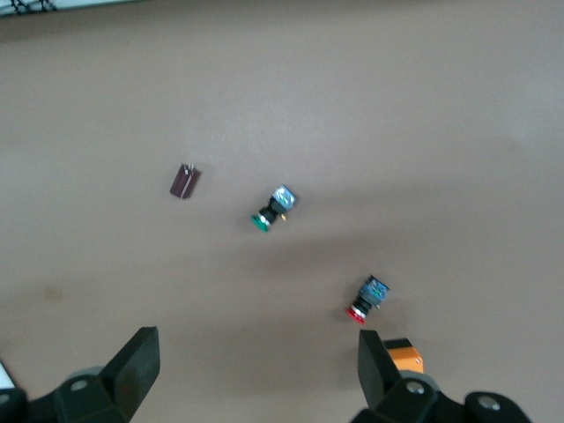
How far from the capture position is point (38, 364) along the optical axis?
0.619 metres

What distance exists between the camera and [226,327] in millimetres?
607

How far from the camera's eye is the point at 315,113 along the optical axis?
1.808ft

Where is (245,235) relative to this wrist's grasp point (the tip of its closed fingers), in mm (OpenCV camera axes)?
(-55, -21, 418)

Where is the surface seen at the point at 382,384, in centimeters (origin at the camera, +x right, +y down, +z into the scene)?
(3.3, 5.7, 11.3)

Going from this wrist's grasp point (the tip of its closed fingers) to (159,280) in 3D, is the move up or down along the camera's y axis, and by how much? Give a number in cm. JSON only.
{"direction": "down", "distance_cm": 5.9}

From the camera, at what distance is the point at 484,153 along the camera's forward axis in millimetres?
559

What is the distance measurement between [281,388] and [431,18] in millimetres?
676

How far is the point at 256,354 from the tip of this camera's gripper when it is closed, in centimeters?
49.3

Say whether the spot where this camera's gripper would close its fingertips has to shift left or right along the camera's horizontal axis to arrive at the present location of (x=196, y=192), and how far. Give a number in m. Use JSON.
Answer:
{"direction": "left", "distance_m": 0.137}

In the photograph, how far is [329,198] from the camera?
0.572 meters

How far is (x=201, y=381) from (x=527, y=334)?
596mm

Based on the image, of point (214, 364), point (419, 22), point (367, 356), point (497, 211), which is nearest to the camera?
point (367, 356)

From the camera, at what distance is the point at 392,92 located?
0.546 m

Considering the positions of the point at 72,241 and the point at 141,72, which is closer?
the point at 141,72

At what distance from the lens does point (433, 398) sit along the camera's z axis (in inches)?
3.93

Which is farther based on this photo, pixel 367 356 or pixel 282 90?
pixel 282 90

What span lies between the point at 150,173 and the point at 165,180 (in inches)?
1.07

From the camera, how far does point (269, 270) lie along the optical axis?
1.937ft

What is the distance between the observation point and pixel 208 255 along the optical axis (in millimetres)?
587

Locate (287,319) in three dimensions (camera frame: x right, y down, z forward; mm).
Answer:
(6, 189, 604)

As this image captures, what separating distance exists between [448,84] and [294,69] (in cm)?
24.7

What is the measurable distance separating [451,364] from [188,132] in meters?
0.618

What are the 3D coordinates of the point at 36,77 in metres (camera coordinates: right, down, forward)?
(-0.400, -0.219, 0.545)

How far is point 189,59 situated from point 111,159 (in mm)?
208

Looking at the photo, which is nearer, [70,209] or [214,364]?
[70,209]

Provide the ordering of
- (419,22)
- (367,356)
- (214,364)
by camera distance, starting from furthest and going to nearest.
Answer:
(214,364)
(419,22)
(367,356)
